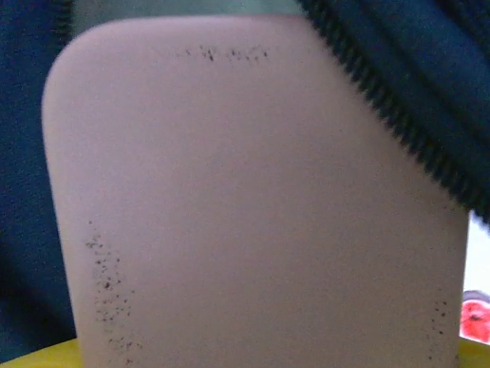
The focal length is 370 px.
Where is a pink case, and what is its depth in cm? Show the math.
Position in the image: (264, 258)
Endpoints: (60, 227), (466, 227)
Size in the image = 466 - 60 = 406 px
True size ≈ 6.4 cm
Distance from the camera = focal length · true size / size in the image = 370 · 6.4 / 406 = 5.8 cm
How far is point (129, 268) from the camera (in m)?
0.059
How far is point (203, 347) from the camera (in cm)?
6.2
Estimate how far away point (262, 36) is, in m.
0.052
